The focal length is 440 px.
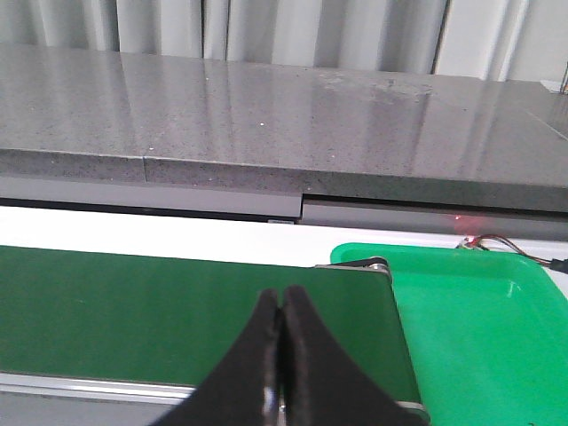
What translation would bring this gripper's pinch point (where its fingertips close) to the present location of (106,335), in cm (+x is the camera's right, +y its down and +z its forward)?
(-14.5, 7.6, 24.4)

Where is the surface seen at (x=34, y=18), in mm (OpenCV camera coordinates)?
(-631, -472, 1127)

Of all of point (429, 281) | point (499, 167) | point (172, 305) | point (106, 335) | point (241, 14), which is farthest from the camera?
point (241, 14)

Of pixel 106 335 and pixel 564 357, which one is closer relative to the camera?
pixel 106 335

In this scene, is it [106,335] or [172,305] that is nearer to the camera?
[106,335]

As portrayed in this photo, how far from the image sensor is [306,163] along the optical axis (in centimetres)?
61.8

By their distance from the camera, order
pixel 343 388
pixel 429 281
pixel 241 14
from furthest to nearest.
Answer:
pixel 241 14 → pixel 429 281 → pixel 343 388

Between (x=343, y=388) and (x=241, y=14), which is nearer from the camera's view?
(x=343, y=388)

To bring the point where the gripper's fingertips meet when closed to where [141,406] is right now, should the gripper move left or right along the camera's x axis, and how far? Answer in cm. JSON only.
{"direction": "left", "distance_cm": 10.8}

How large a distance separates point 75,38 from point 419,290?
107.7 centimetres

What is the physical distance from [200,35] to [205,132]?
527mm

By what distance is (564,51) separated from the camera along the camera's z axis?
1.112m

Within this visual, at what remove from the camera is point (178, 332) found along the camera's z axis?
36.8 centimetres

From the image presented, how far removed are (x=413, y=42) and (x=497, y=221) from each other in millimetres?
660

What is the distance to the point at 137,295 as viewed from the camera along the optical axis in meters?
0.401

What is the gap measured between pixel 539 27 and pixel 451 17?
216 millimetres

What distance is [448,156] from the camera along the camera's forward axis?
67.2cm

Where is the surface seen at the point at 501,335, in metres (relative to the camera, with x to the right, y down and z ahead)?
(0.240, 0.144, 0.480)

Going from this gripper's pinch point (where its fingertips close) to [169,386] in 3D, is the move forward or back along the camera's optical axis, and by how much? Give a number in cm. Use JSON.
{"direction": "forward", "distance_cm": 20.8}

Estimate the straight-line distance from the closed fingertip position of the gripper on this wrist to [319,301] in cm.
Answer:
30.0

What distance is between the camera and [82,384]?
0.325 meters

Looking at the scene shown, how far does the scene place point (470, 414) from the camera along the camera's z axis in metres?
0.392

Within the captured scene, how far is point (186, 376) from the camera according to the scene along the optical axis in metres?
0.332

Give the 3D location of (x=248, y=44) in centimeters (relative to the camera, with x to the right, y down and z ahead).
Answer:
(-8.5, -40.7, 113.0)

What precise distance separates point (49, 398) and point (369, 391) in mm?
346

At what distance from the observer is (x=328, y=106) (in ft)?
2.804

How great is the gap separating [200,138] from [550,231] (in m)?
0.541
